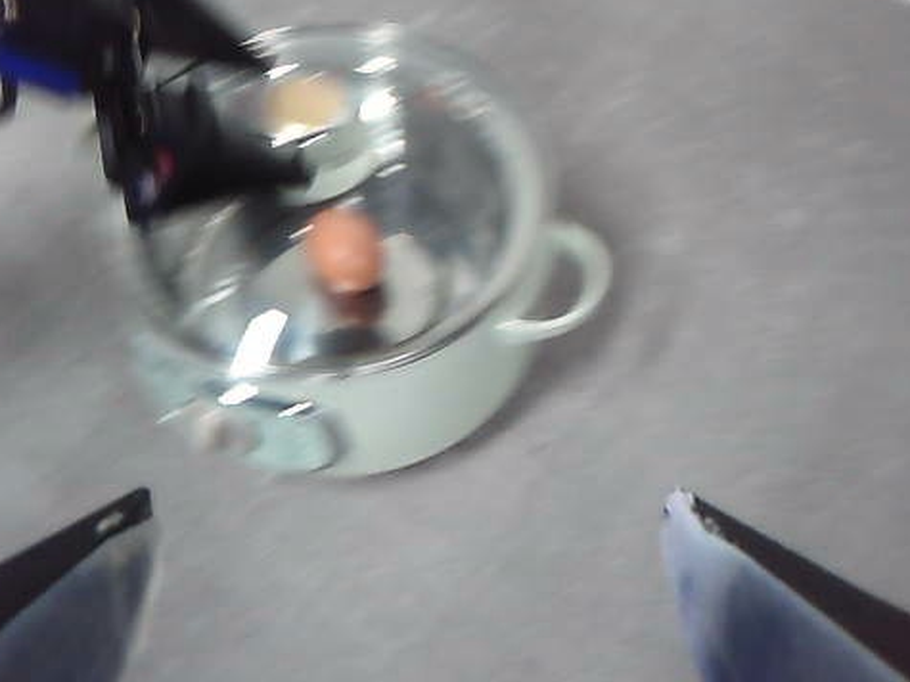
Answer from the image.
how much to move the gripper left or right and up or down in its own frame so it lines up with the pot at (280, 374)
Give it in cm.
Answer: left: 6.1cm, down: 8.5cm
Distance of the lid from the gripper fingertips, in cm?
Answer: approx. 37.4cm
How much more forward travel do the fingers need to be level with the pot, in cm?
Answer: approx. 25.2cm
